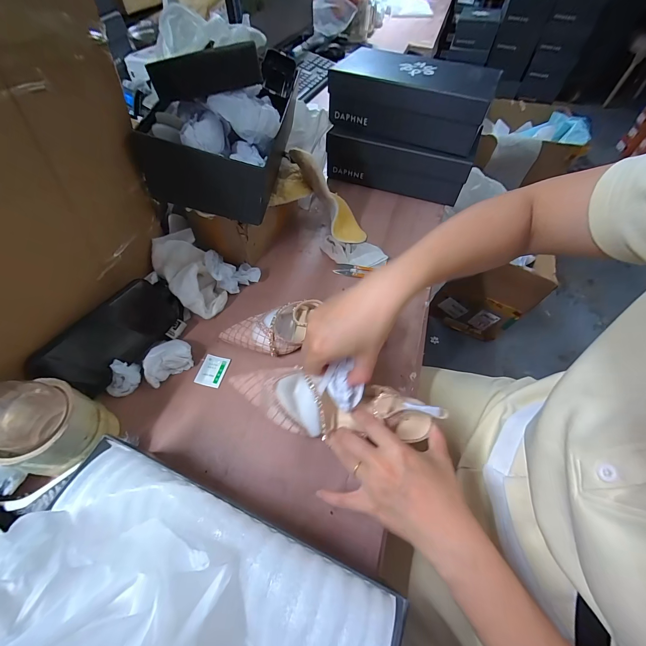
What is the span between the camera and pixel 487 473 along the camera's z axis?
37.5 cm

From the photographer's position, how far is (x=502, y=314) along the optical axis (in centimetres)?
110.4

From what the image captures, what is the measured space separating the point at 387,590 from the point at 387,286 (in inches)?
9.51

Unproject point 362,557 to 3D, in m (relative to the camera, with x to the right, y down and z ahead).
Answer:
(0.042, 0.248, 0.315)

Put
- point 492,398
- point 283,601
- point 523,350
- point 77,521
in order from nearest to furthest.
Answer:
point 283,601, point 77,521, point 492,398, point 523,350

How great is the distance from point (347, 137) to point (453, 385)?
524mm

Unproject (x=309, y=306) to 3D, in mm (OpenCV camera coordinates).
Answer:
(-20, -25, 455)

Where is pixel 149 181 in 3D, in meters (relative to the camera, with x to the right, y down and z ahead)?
(-0.232, -0.189, 0.398)

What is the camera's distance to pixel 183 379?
0.411 meters

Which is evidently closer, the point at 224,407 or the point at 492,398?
the point at 224,407

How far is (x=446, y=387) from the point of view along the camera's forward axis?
19.66 inches

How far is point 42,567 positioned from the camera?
0.516 feet

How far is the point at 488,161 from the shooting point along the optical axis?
1.284 meters

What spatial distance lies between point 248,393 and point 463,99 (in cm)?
58.8

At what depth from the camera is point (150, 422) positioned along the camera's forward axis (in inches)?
14.70

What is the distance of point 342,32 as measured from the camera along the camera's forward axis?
1.152 metres

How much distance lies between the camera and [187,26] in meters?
0.546

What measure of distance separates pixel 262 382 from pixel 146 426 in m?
0.156

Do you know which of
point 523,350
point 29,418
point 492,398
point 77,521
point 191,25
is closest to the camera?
point 77,521

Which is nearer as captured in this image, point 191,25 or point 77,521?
point 77,521

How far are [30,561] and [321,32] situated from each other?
154.4cm

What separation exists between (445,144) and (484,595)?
64.4 centimetres

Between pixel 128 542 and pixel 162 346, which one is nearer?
pixel 128 542
